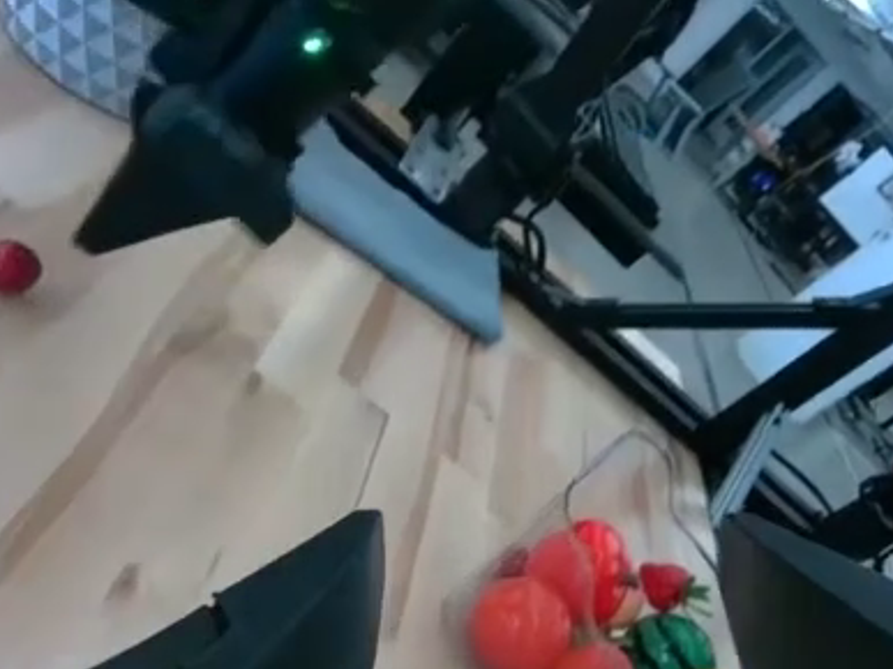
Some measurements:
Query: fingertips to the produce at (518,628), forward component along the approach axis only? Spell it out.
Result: Twenty-three centimetres.
